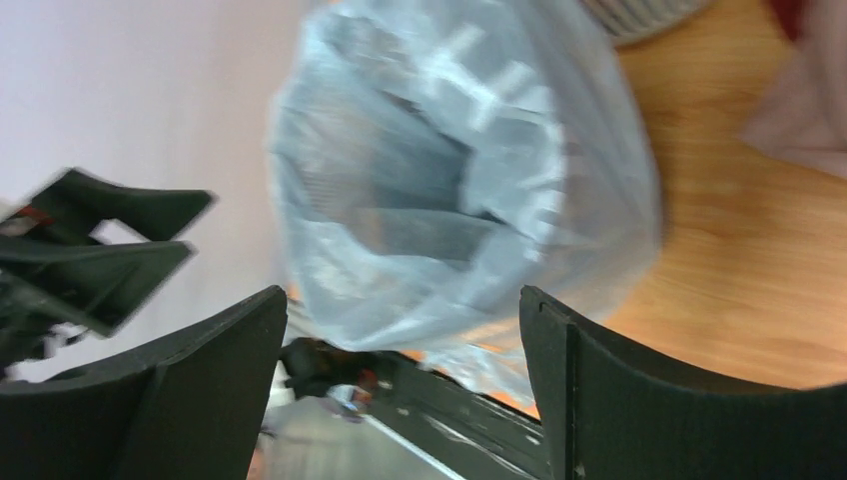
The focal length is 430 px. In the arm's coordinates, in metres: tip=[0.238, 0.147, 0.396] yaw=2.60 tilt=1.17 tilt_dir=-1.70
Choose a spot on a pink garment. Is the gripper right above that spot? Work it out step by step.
Pink garment: at (795, 129)
Spot straight below the gripper: (592, 295)
Gap right in the picture: about 0.101 m
Gap up in the picture: about 0.139 m
Picture right, in the arm's axes = (cos(yaw), sin(yaw)) = (cos(2.60), sin(2.60)) = (-0.857, 0.516)
Picture up, in the arm's axes = (-sin(yaw), cos(yaw)) = (-0.516, -0.857)
Move = gap right * picture right + gap up * picture up = 0.101 * (-0.857, 0.516) + 0.139 * (-0.516, -0.857) = (-0.158, -0.067) m
Goal = tip + move = (0.238, 0.147) + (-0.158, -0.067) = (0.080, 0.080) m
Distance to move = sqrt((-0.158)^2 + (-0.067)^2) = 0.172 m
Lined up (within 0.02 m)? 0.172 >= 0.02, so no
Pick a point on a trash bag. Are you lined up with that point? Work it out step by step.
Trash bag: at (492, 145)
Spot straight below the gripper: (592, 295)
Gap right in the picture: about -0.026 m
Gap up in the picture: about 0.086 m
Picture right, in the arm's axes = (cos(yaw), sin(yaw)) = (cos(2.60), sin(2.60)) = (-0.857, 0.516)
Picture up, in the arm's axes = (-sin(yaw), cos(yaw)) = (-0.516, -0.857)
Move = gap right * picture right + gap up * picture up = -0.026 * (-0.857, 0.516) + 0.086 * (-0.516, -0.857) = (-0.022, -0.087) m
Goal = tip + move = (0.238, 0.147) + (-0.022, -0.087) = (0.216, 0.060) m
Distance to move = sqrt((-0.022)^2 + (-0.087)^2) = 0.090 m
Lined up (within 0.02 m)? 0.090 >= 0.02, so no
